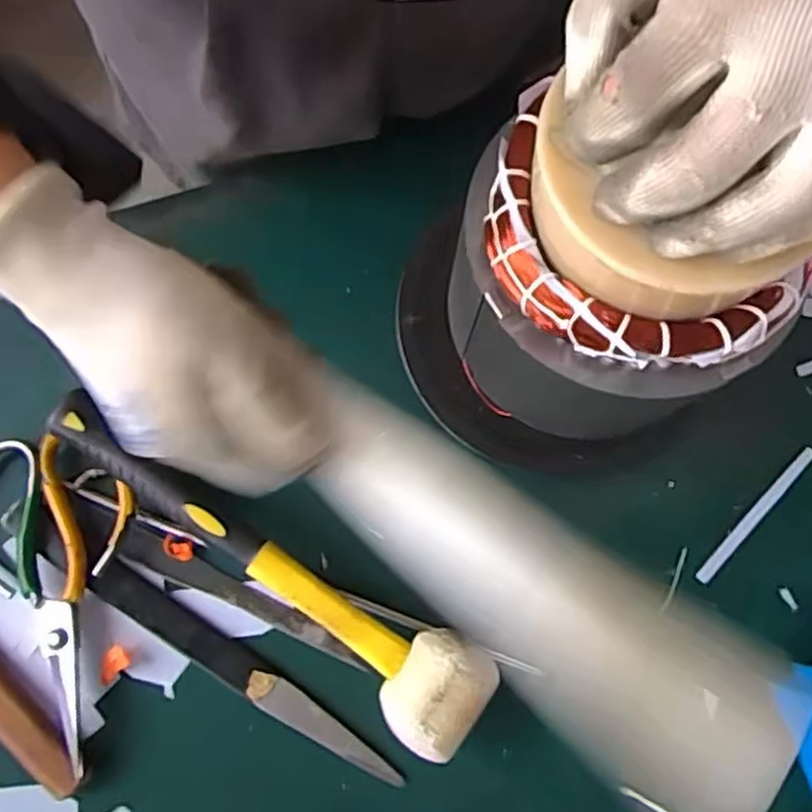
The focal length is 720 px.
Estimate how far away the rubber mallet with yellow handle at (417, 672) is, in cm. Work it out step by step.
Edges: (49, 424), (482, 713)
Actual size parallel to the image plane ≈ 29.3 cm
Size in the image = √((482 - 49)² + (713 - 424)²) = 521 px
Depth = focal length · actual size / size in the image = 720 · 29.3 / 521 = 40.5 cm
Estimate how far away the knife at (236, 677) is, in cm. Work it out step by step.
Edges: (99, 572), (403, 784)
Actual size parallel to the image plane ≈ 20.8 cm
Size in the image = √((403 - 99)² + (784 - 572)²) = 371 px
Depth = focal length · actual size / size in the image = 720 · 20.8 / 371 = 40.4 cm
